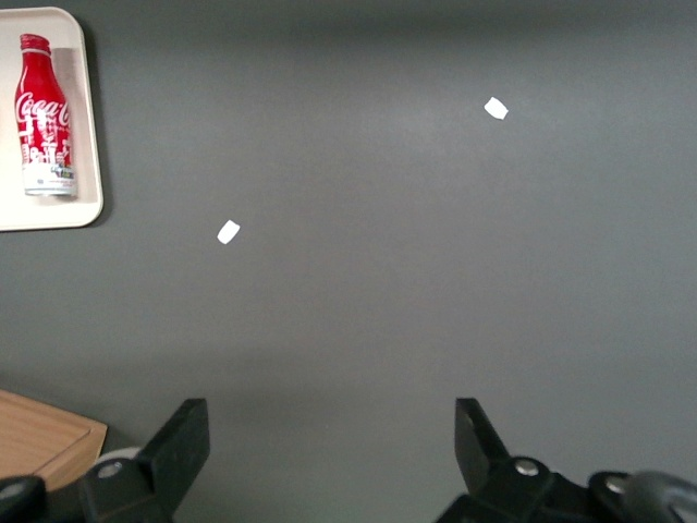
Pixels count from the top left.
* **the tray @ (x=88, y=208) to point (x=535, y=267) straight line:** 59 cm
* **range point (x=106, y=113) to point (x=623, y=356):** 76 cm
